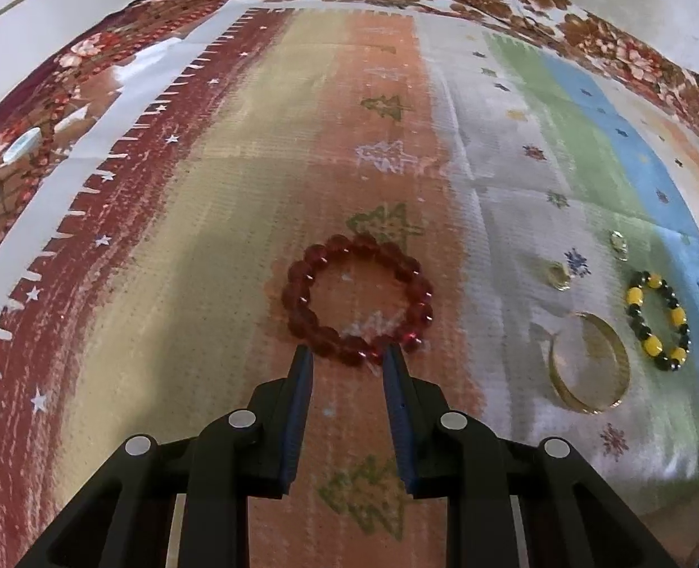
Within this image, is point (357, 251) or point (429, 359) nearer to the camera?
point (429, 359)

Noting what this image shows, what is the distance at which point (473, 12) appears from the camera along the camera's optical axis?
1.692 feet

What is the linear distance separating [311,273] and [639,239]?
277 mm

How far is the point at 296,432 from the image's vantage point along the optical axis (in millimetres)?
82

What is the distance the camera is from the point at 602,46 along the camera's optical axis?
1.767 feet

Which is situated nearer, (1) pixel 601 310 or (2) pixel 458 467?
(2) pixel 458 467

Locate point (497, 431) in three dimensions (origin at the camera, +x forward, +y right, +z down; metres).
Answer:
(0.137, 0.067, 0.068)

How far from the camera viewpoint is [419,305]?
6.48 inches

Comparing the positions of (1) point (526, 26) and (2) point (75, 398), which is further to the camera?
(1) point (526, 26)

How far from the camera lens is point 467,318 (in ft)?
0.55

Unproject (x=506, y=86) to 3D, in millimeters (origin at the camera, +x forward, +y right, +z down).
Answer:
(325, 184, -229)

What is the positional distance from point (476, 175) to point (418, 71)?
17.2 centimetres

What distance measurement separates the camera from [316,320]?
15.6cm

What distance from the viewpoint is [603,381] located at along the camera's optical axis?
0.15 meters

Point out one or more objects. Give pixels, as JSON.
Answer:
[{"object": "dark red glass-bead bracelet", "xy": [359, 298]}]

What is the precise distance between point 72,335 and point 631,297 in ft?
1.13

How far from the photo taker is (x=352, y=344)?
150mm

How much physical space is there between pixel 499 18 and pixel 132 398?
855 millimetres
